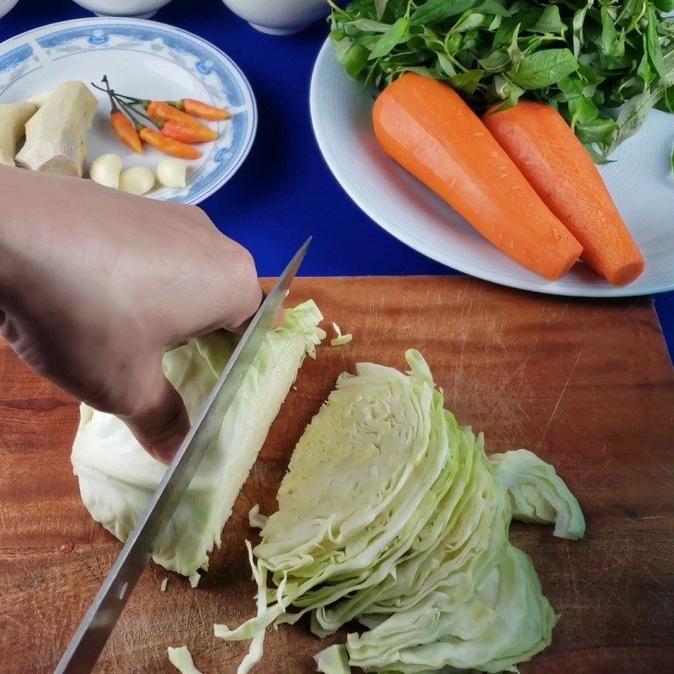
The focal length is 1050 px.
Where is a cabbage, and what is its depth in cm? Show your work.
Position in the image: (223, 461)
Edge pixels: (112, 532), (317, 309)
Apparent span = √((317 − 112)² + (532 − 309)²) = 303 px
True span ≈ 14.9 cm
Depth = focal length × true span / apparent span = 1050 × 14.9 / 303 = 51.6 cm
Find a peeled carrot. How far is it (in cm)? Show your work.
Position in the image: (470, 172)
Edge pixels: (387, 88), (568, 270)
Apparent span = √((568 − 387)² + (270 − 88)²) = 257 px
True span ≈ 15.0 cm
Depth = focal length × true span / apparent span = 1050 × 15.0 / 257 = 61.3 cm
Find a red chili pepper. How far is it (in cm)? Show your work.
Position in the image: (168, 144)
Edge pixels: (140, 132), (199, 157)
Apparent span = √((199 − 140)² + (157 − 132)²) = 64 px
True span ≈ 4.2 cm
Depth = focal length × true span / apparent span = 1050 × 4.2 / 64 = 68.9 cm
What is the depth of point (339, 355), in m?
0.571
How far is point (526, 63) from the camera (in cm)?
60.2
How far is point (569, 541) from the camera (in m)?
0.515
